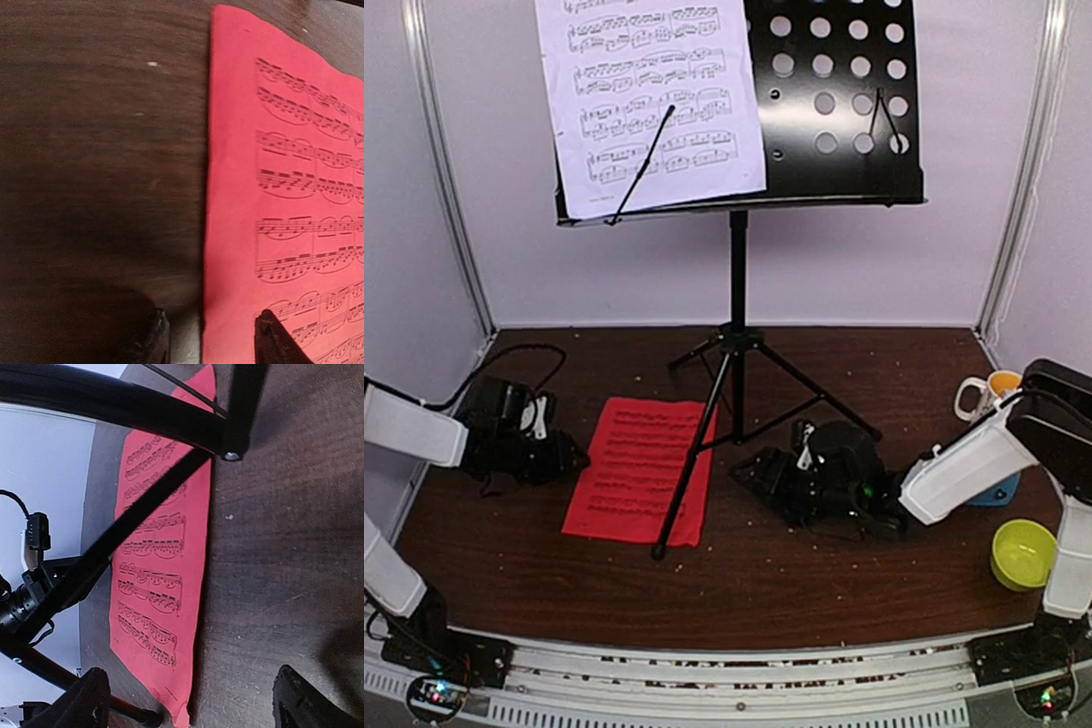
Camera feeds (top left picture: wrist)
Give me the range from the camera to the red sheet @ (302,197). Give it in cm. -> 13.3 cm
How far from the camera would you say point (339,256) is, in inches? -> 5.5 in
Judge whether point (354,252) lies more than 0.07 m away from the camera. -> yes
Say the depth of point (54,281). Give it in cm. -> 8.3 cm
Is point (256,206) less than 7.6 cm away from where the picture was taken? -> no
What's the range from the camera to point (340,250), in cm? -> 14.1 cm
